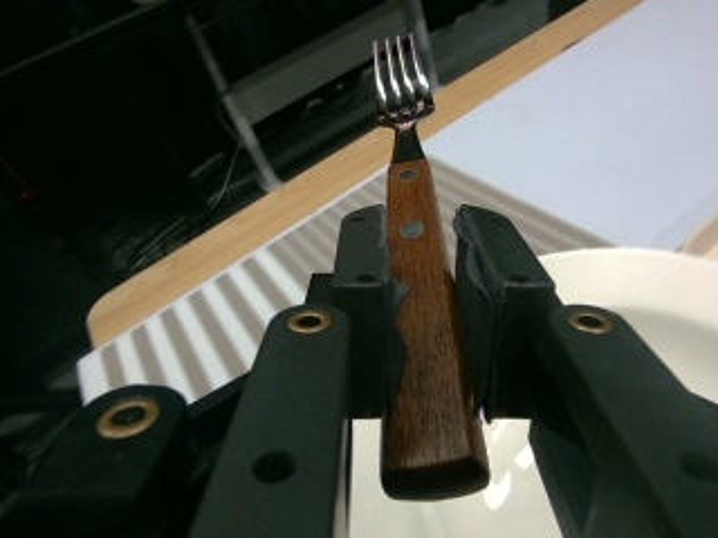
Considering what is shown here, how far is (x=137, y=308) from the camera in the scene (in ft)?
1.326

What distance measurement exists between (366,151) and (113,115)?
1248mm

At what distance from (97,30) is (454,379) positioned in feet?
3.206

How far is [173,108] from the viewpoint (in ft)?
5.083

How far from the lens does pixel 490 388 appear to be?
8.4 centimetres

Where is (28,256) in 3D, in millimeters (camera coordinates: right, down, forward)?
(-842, -32, 1293)

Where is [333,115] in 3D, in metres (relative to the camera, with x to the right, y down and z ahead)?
(-0.102, -0.634, 2.020)

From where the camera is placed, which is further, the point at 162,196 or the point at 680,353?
the point at 162,196

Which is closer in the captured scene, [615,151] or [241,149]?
[615,151]

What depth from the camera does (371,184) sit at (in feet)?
1.311

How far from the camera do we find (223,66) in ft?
5.163

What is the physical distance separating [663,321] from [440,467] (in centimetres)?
17.3

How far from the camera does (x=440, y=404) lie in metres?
0.084

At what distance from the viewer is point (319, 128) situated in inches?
77.10

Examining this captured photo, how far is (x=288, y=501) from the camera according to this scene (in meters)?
0.048

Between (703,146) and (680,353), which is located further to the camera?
(703,146)

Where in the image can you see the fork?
(416, 279)

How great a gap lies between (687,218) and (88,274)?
4.889ft
